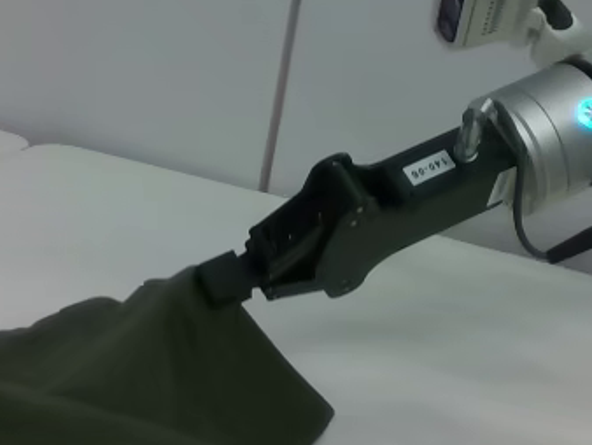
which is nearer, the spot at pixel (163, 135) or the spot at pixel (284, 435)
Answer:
the spot at pixel (284, 435)
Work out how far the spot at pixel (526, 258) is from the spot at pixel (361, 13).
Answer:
20.8 centimeters
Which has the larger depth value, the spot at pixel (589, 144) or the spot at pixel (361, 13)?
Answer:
the spot at pixel (361, 13)
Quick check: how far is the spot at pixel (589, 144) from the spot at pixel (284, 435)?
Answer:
17.8 centimeters
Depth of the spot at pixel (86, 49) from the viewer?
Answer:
81.9 centimeters
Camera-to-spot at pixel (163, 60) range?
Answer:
80.5 centimeters
